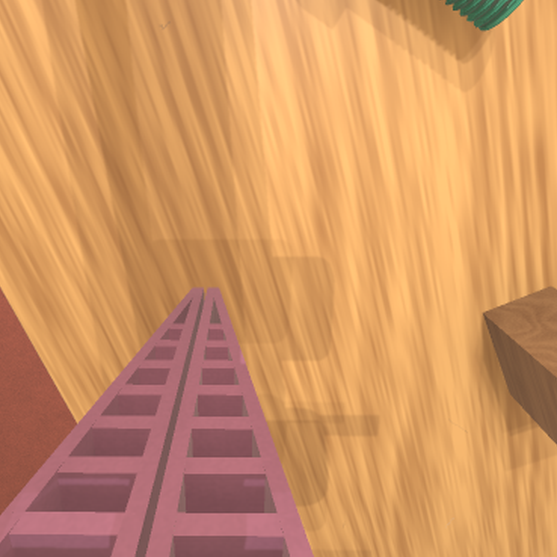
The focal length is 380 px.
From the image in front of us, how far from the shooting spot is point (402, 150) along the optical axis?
0.521 feet

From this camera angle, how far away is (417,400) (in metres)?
0.216

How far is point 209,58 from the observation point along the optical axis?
0.446 ft

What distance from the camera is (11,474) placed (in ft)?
4.192

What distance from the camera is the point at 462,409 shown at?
22.1 cm

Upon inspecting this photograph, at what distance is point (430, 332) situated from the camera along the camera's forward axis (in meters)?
0.199

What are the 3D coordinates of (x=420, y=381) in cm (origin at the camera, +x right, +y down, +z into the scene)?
(7.0, 5.0, 21.1)

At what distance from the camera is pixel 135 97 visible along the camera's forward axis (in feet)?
0.457

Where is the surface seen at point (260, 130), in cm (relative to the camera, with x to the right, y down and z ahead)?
(-0.8, -6.1, 15.0)

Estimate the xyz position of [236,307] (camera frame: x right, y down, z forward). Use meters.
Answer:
(-0.021, 0.012, 0.184)

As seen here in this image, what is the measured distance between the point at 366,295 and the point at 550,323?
0.073m

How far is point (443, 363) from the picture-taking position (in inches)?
8.14

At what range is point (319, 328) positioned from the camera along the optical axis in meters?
0.192

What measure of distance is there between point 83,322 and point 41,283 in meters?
0.027
